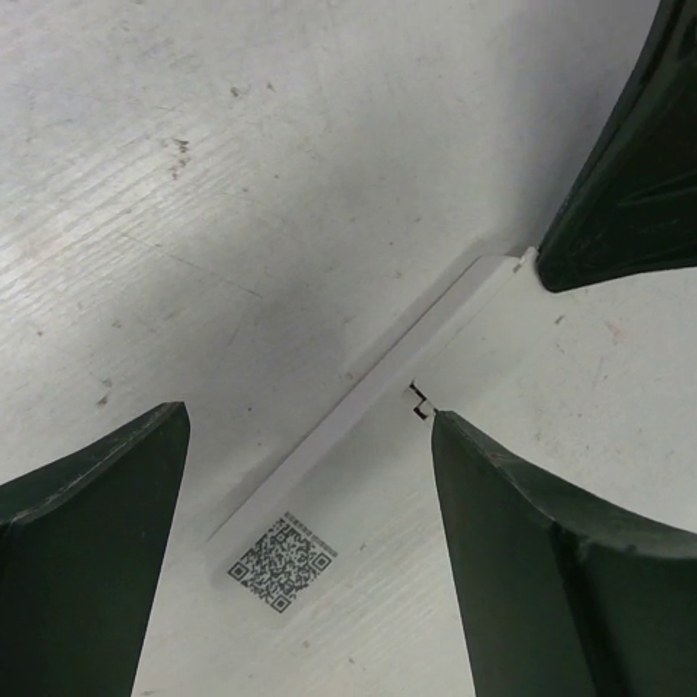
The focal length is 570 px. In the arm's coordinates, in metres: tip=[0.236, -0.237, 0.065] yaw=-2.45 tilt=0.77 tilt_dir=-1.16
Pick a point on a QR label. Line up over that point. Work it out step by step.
QR label: at (289, 555)
Where the gripper would land: (279, 385)
Gap right in the image ≈ -0.001 m
Gap up in the image ≈ -0.053 m
Image right, in the arm's axes = (cos(yaw), sin(yaw)) = (cos(-2.45), sin(-2.45)) = (-0.770, -0.638)
Image up, in the arm's axes = (-sin(yaw), cos(yaw)) = (0.638, -0.770)
Move = gap right · image right + gap up · image up = -0.001 · (-0.770, -0.638) + (-0.053) · (0.638, -0.770) = (-0.033, 0.041) m
Goal = tip + move = (0.236, -0.237) + (-0.033, 0.041) = (0.203, -0.196) m
Length of the move = √((-0.033)² + 0.041²) = 0.053 m
Lined up before moving (within 0.02 m)? 0.053 ≥ 0.02, so no
